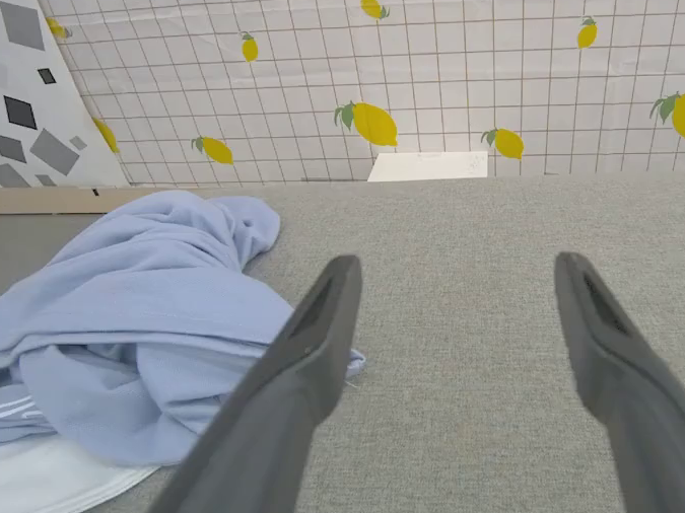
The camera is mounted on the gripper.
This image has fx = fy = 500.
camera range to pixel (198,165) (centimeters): 111.6
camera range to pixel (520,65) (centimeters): 81.4
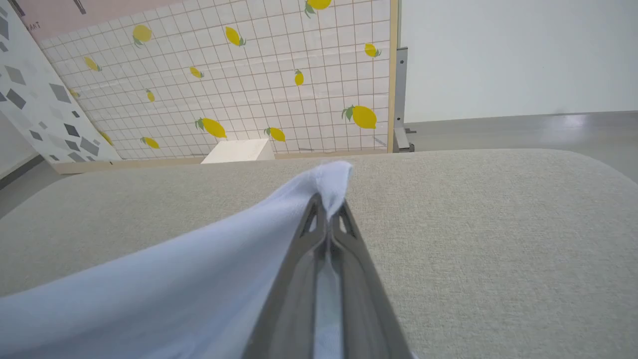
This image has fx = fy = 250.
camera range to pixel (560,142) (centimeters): 90.2
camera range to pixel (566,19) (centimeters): 74.6
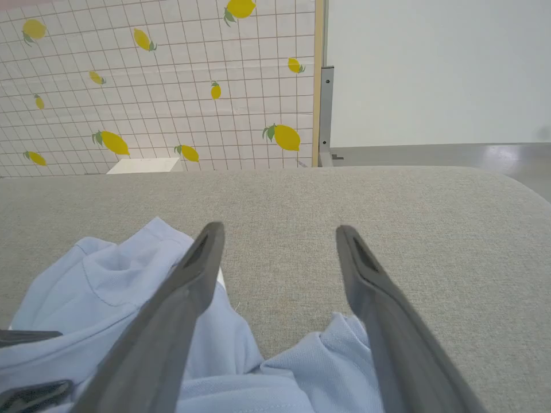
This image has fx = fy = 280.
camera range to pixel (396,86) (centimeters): 98.7
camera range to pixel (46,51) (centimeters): 78.7
